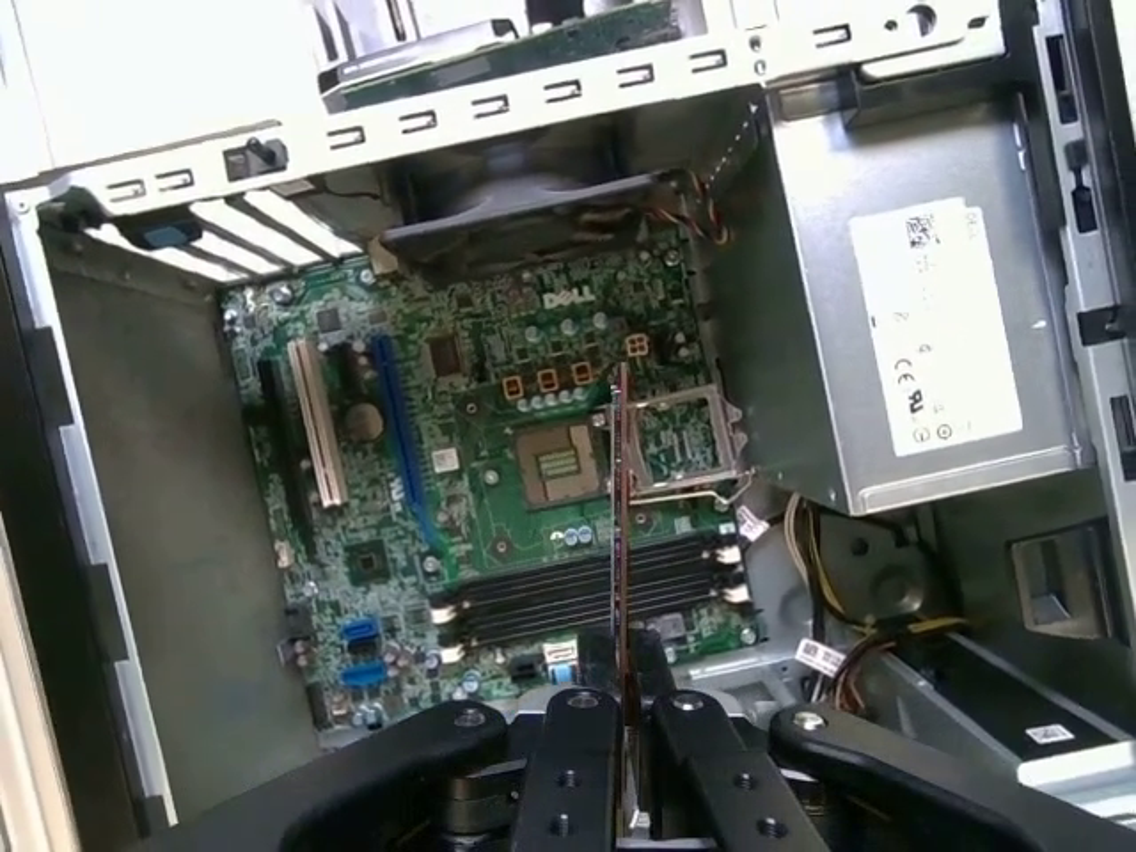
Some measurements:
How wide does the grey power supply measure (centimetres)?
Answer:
About 14.2 cm
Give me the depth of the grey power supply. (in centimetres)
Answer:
About 22.5 cm
